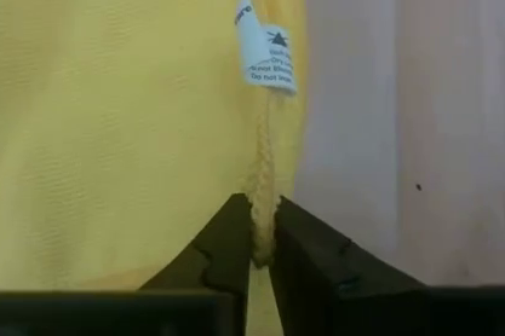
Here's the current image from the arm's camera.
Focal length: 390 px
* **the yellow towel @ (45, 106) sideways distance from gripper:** left 74 mm
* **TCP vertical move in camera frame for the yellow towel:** up
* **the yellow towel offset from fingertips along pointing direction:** 43 mm
